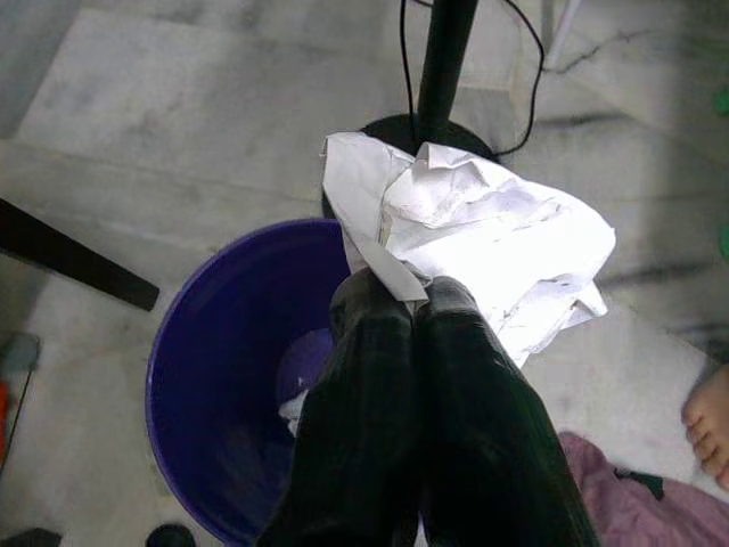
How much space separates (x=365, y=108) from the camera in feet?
2.492

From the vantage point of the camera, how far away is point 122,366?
64.3cm

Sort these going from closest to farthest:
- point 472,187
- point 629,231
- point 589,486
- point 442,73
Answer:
point 472,187, point 442,73, point 589,486, point 629,231

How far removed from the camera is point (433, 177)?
11.1 cm

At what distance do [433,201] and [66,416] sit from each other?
2.280 ft

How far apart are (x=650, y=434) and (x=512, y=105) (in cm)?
52.7

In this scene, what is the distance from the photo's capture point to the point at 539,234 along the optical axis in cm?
11.9

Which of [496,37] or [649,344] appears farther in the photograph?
[496,37]

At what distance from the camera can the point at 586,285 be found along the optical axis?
12.7cm

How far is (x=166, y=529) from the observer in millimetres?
585

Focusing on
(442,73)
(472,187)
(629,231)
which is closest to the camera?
(472,187)

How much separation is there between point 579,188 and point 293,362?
0.510 meters

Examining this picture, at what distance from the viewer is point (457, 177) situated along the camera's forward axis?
11.2cm

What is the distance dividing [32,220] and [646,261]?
770 mm

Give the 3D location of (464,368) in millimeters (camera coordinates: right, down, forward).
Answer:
(13, 13, 62)

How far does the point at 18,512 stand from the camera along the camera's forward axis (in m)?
0.597

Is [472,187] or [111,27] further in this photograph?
[111,27]

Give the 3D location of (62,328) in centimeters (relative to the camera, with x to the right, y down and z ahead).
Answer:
(-42.6, 8.2, 65.5)

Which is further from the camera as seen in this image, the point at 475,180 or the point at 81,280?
the point at 81,280

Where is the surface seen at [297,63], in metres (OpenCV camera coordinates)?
(-0.112, -0.352, 0.787)

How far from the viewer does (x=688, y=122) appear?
0.783 m

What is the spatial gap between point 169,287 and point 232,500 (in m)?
0.388

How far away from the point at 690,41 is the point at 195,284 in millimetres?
942
